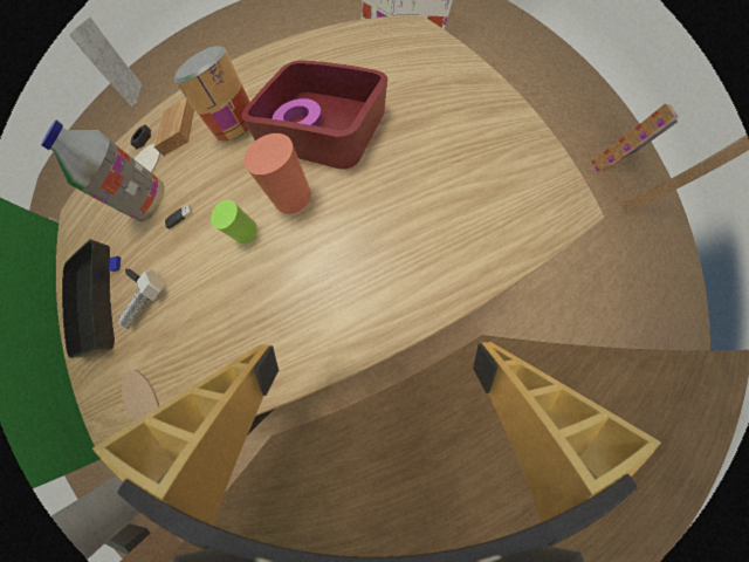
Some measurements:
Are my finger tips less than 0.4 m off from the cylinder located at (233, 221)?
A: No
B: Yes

B

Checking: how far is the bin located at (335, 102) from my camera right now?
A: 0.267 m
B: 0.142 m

A

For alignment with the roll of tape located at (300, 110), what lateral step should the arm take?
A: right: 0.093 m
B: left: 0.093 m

B

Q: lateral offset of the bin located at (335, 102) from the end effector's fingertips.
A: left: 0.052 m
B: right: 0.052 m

A

